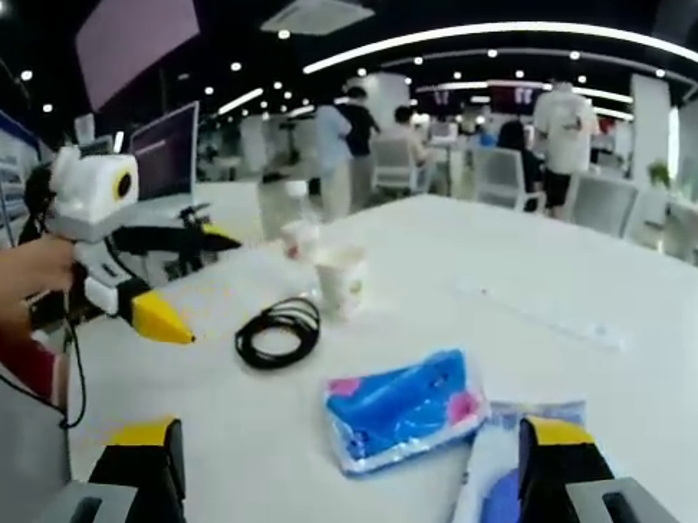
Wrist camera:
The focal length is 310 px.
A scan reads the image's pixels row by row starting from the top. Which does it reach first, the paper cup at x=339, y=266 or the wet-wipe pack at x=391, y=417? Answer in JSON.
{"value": "the paper cup"}

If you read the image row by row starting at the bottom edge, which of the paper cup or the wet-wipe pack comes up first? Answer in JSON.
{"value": "the wet-wipe pack"}

